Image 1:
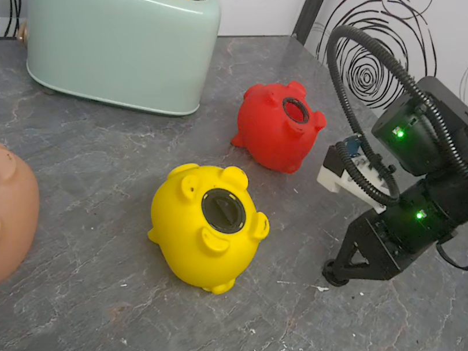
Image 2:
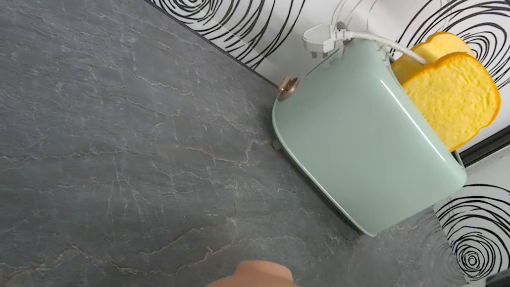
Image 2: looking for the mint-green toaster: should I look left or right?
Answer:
right
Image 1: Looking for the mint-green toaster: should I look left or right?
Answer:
left
